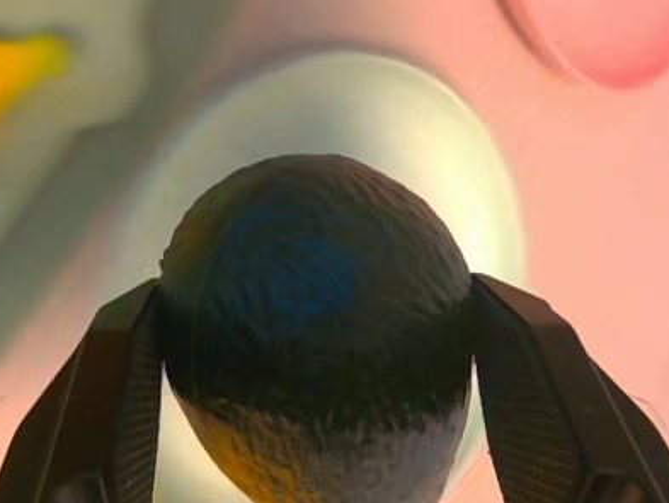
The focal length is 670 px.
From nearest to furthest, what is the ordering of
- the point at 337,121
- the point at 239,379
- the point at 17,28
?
the point at 239,379
the point at 17,28
the point at 337,121

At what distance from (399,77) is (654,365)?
0.906 ft

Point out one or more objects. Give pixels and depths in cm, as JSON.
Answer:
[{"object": "dark green avocado", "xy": [314, 335], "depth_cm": 10.1}]

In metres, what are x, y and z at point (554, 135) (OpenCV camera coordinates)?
(0.105, -0.056, 0.336)

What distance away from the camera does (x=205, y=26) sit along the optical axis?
0.21 m

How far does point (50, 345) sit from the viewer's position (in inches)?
7.85

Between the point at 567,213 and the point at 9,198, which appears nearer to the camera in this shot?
the point at 9,198

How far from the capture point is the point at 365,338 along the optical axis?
0.10m

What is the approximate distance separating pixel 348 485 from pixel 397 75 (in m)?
0.18

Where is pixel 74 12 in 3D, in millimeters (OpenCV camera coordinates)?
(-76, -70, 188)

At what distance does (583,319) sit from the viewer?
37.4 cm

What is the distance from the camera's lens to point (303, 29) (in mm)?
239

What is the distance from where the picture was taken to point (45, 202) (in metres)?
0.19

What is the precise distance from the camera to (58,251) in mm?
196

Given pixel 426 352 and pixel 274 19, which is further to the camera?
pixel 274 19

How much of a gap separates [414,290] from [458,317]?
1.1 centimetres

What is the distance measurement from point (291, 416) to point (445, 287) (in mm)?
33

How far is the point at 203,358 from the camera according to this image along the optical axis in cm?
10.6
